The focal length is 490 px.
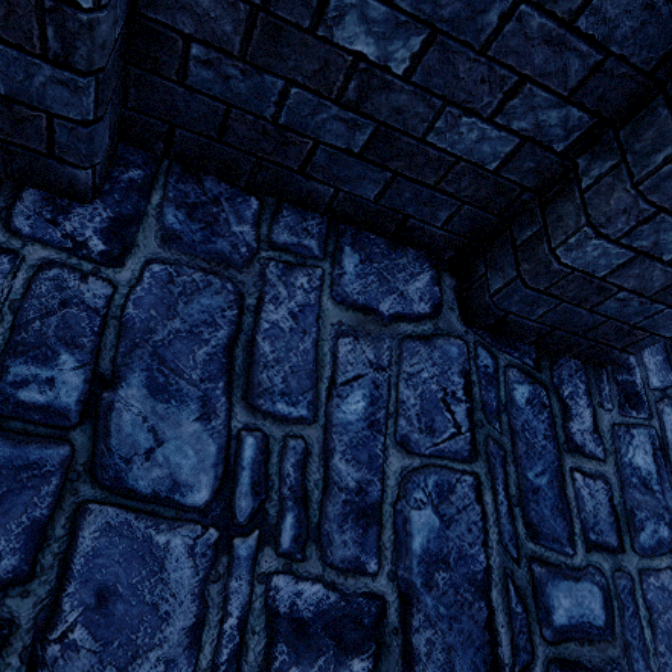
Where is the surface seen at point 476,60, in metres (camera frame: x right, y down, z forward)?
(0.48, -0.95, 1.79)

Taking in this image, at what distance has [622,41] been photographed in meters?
1.73

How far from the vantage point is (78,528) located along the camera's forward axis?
138 cm

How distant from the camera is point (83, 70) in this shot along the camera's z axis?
1.45 m

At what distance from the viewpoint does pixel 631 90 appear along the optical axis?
73.5 inches

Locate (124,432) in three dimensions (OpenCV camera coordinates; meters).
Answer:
(-0.70, 0.32, 1.56)

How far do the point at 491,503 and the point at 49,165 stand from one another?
2170mm

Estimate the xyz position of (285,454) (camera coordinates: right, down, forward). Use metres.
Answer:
(-0.19, 0.45, 1.77)

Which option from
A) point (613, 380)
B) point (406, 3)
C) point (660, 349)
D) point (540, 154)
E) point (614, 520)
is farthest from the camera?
point (660, 349)

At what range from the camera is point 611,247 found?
2005 mm

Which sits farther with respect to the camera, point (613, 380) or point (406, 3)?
point (613, 380)

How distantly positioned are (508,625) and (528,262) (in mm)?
1498

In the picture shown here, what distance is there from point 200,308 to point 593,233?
61.3 inches

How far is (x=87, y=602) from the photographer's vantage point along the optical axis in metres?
1.31

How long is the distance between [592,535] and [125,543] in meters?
2.01

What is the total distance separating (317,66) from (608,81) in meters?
1.04

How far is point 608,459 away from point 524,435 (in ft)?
1.79

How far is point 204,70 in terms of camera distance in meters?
1.84

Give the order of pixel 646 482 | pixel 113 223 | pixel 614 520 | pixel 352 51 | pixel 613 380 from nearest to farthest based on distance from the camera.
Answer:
1. pixel 352 51
2. pixel 113 223
3. pixel 614 520
4. pixel 646 482
5. pixel 613 380

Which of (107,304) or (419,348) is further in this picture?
(419,348)

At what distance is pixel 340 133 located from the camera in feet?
6.71

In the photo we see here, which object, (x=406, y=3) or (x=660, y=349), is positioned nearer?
(x=406, y=3)

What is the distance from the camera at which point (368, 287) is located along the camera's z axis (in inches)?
92.3
